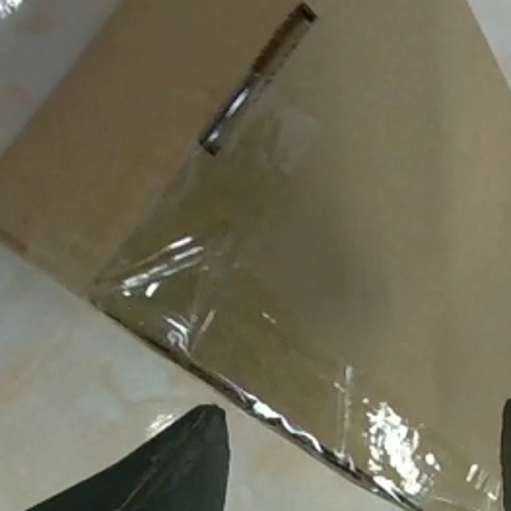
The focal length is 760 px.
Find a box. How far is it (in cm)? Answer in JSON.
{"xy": [282, 170], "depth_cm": 13.7}
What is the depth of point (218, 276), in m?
0.14
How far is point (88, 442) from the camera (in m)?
0.19
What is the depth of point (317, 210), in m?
0.15
